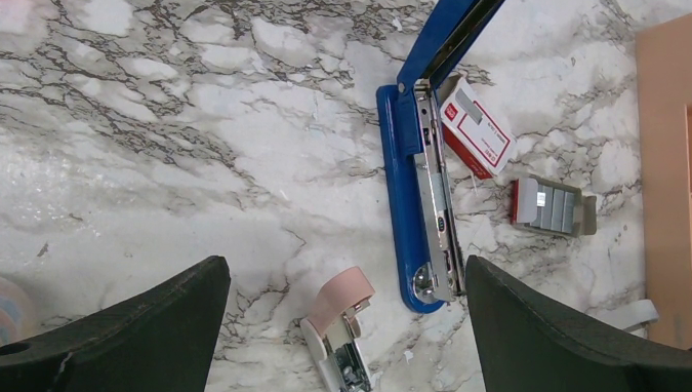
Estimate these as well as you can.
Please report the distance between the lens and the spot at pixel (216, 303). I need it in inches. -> 5.4 in
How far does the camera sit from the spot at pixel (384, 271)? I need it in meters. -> 0.289 m
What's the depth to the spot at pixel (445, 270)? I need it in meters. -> 0.272 m
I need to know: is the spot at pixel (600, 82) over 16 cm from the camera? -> yes
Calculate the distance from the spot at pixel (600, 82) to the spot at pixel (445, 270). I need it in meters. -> 0.263 m
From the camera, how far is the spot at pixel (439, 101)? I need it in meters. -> 0.298 m
